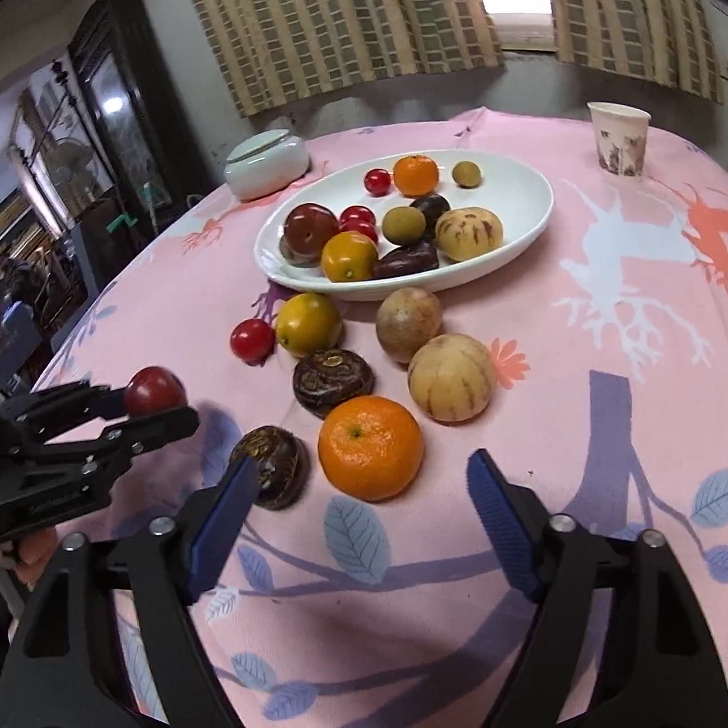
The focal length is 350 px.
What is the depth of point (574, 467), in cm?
12.6
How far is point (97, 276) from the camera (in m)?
1.465
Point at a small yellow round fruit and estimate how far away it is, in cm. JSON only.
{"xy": [466, 173], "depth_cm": 28.6}
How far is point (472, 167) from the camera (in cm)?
28.3
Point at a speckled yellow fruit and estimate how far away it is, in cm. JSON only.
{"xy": [307, 325], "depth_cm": 19.0}
